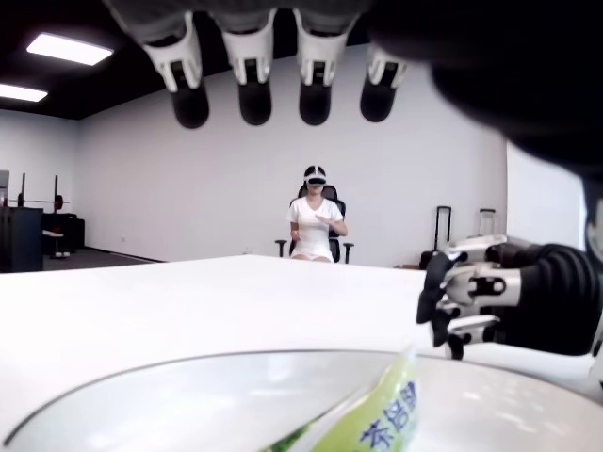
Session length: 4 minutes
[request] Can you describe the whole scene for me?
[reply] A robot's dark and white mechanical hands reach over a white table, with a green package in a white rounded container up close. Across the table, someone in a white top and a headset sits in a black office chair against a plain white wall. Gym equipment stands on the left and a couple of suitcase-like items with raised handles are on the right.
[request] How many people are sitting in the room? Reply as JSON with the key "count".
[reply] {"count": 1}
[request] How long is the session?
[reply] 4 minutes
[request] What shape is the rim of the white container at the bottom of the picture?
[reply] Rounded, like an oval
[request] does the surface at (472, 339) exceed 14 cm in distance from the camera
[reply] Yes.
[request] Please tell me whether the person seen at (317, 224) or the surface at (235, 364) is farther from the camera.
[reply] The person seen at (317, 224).
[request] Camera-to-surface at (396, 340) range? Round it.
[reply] 32 cm.
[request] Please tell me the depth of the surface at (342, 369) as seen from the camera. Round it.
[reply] 17 cm.
